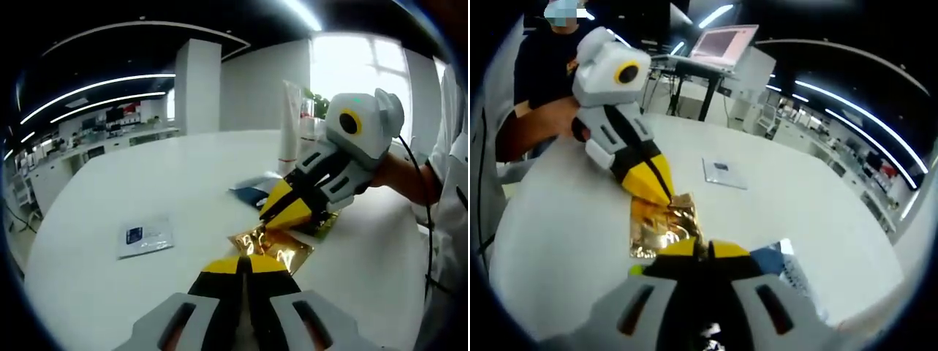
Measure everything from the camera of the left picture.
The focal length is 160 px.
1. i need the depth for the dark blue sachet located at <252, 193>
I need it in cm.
22cm
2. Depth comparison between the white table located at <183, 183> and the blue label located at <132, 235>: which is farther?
The white table
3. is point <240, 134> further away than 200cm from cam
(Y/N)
N
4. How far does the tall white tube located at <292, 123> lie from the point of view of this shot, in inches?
10in
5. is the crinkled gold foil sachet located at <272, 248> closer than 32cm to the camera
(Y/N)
Y
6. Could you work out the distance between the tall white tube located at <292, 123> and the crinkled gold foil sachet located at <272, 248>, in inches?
9in
